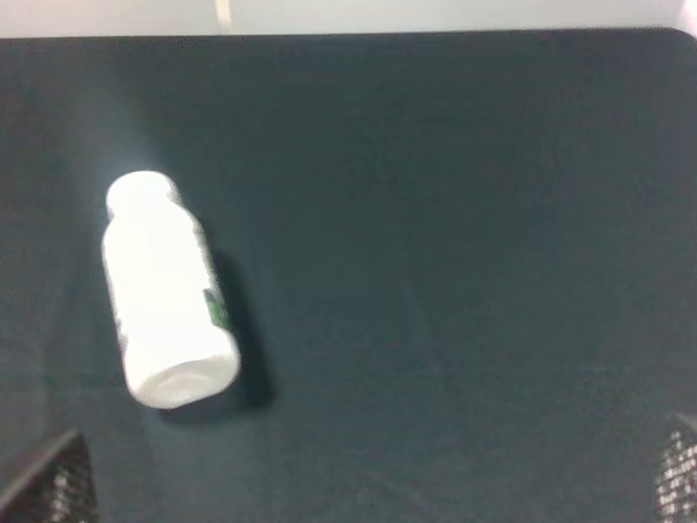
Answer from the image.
[request] Give the depth of the bottle seen at (163, 310) relative to the camera. [cm] Leave out the unit.
[reply] 39
[request] What is the distance between the camera and point (562, 82)? [cm] Leave out the unit.
[reply] 62
[request] What's the depth of point (635, 287) in this frame? [cm] Leave out the unit.
[reply] 47
[request] Tell me the distance from the viewpoint to point (346, 419). [cm] Leave out the unit.
[reply] 40
[request] What's the depth of point (454, 413) in this frame? [cm] Leave out the unit.
[reply] 41
